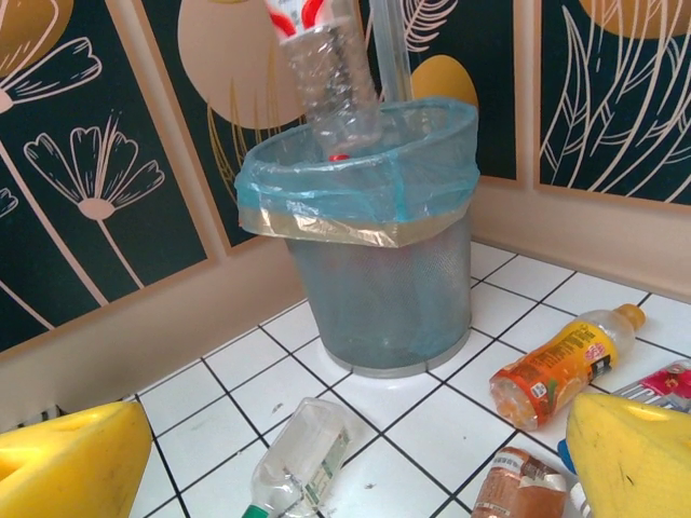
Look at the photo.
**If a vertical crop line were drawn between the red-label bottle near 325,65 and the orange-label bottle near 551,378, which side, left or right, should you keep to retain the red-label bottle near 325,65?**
left

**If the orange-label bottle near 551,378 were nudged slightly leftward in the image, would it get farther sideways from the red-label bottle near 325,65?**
no

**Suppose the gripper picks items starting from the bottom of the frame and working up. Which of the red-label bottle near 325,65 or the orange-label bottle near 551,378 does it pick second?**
the red-label bottle

